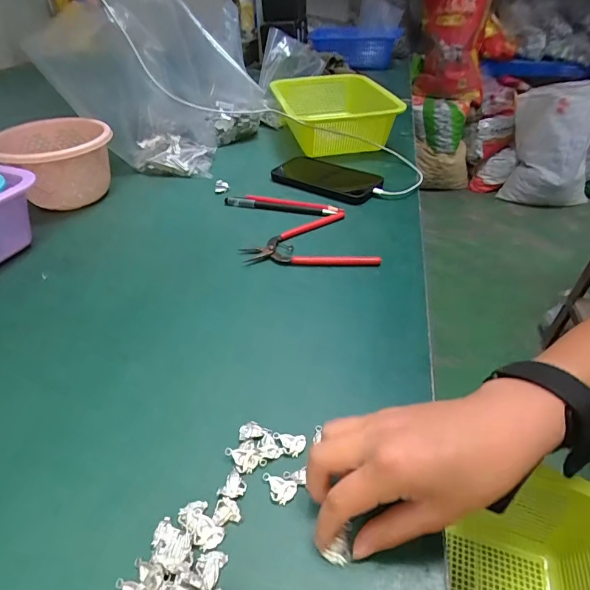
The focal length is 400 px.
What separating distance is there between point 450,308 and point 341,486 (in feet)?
4.326

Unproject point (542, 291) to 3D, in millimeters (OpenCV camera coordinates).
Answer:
(962, -15, 1547)

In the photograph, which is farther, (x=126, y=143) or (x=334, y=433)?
(x=126, y=143)

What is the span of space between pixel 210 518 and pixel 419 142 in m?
2.349

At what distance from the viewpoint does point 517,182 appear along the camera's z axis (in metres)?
2.226

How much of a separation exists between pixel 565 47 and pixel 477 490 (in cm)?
279.6

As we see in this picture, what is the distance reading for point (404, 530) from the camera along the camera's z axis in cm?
20.8

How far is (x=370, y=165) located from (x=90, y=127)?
426 millimetres

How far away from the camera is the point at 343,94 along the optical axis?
0.833m

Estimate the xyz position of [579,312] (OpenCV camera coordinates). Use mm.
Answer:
(888, 56, 1243)

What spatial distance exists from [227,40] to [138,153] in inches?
10.14

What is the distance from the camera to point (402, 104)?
0.648 metres

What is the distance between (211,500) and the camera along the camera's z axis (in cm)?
24.9

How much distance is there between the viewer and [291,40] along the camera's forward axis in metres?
0.792

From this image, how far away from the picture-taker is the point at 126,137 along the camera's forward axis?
0.671 metres

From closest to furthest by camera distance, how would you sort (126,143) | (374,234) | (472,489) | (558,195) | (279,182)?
(472,489) < (374,234) < (279,182) < (126,143) < (558,195)

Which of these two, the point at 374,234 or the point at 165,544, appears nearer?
the point at 165,544

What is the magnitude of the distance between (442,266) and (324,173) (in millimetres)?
1187

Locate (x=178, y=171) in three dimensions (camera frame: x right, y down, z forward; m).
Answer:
(-0.185, -0.197, 0.633)

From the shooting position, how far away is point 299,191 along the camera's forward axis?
0.595m

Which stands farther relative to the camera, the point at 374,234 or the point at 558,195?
the point at 558,195

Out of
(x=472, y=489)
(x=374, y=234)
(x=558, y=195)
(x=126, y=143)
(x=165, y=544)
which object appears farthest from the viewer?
(x=558, y=195)

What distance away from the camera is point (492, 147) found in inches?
88.69
